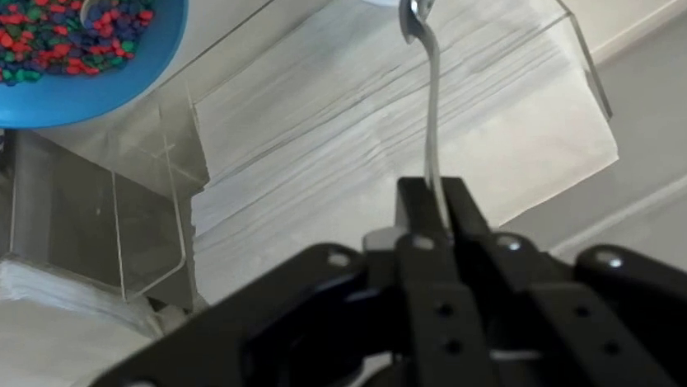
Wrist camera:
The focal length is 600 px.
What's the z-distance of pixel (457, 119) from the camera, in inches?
12.1 inches.
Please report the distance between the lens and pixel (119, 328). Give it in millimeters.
435 millimeters.
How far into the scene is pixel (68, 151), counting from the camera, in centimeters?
46.4 centimeters.
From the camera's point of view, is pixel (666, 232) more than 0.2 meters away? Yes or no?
Yes.
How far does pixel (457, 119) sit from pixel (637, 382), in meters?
0.235 meters.
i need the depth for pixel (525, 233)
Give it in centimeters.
39.4 centimeters.
